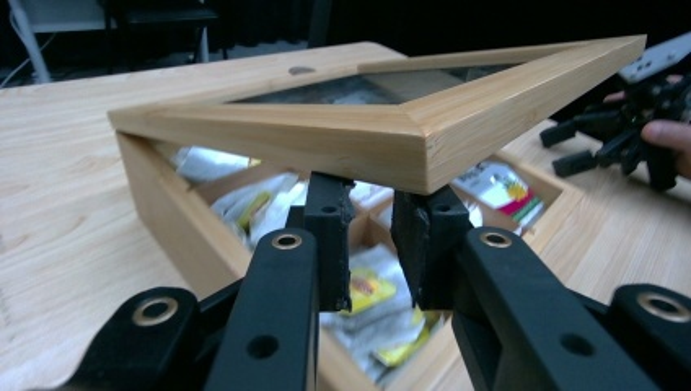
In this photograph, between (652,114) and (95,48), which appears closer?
(652,114)

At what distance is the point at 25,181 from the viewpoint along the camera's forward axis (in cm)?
27.5

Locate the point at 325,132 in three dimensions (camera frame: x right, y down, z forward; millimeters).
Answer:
(-5, -17, 93)

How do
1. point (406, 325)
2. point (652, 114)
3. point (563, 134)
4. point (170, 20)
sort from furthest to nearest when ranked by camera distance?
1. point (170, 20)
2. point (563, 134)
3. point (652, 114)
4. point (406, 325)

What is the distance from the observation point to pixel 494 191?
250 mm

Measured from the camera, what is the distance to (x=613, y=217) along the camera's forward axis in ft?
1.222

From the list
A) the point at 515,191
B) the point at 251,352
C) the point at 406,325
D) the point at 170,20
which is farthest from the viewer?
the point at 170,20

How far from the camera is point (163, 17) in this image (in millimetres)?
1454

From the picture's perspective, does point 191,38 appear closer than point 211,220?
No

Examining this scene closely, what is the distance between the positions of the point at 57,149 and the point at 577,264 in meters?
0.470

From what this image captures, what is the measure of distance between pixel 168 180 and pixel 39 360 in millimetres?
112

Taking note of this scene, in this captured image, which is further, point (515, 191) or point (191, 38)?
point (191, 38)

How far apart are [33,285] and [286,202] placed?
0.161 meters

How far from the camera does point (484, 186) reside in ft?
0.825

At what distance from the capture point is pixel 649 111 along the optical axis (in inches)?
14.64

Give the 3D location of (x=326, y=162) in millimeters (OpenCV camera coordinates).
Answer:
(-5, -9, 98)

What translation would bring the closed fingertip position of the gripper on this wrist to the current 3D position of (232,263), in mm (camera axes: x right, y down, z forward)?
(-60, 28, 46)

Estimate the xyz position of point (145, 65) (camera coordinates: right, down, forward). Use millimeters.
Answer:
(-1150, -748, 2021)

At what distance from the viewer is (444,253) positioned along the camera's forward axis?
8.2 centimetres

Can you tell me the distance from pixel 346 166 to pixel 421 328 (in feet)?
0.362

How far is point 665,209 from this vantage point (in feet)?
1.327

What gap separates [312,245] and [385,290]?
0.101 metres

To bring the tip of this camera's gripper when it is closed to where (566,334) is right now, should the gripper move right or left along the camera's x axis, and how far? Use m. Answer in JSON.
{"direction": "right", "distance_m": 0.022}

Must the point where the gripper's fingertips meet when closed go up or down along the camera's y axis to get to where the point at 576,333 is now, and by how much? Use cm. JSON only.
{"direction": "down", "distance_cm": 1.8}

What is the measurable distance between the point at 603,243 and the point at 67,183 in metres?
0.476

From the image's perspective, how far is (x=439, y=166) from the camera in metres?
0.082

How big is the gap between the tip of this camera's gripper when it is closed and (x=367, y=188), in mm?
125
